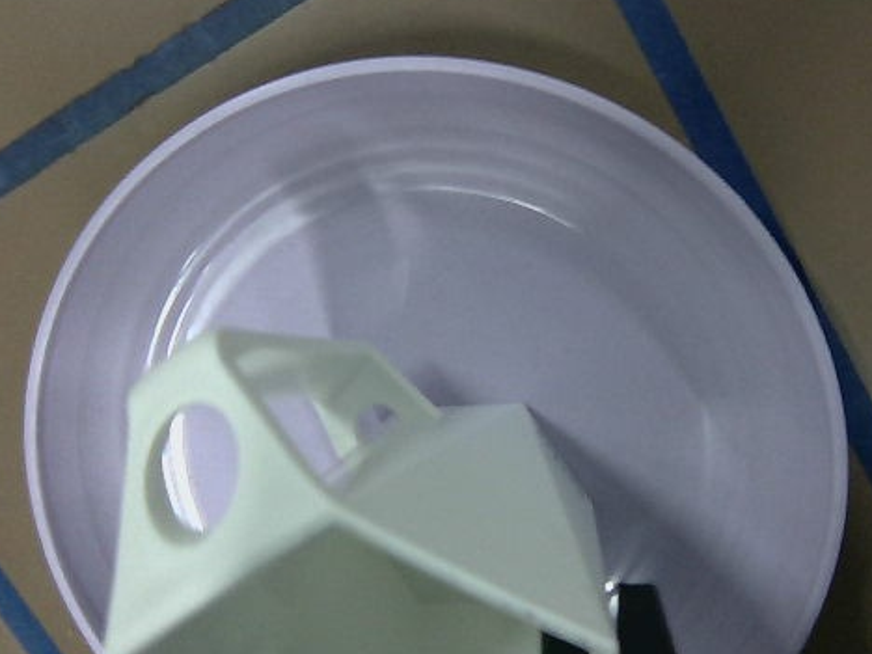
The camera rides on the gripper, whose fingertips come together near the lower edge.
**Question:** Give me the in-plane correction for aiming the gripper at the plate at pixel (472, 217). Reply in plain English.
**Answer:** Needs 3.0 cm to the left and 7.7 cm up to point at the plate.

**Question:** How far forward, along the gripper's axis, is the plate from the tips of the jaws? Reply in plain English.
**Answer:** Estimated 6.3 cm.

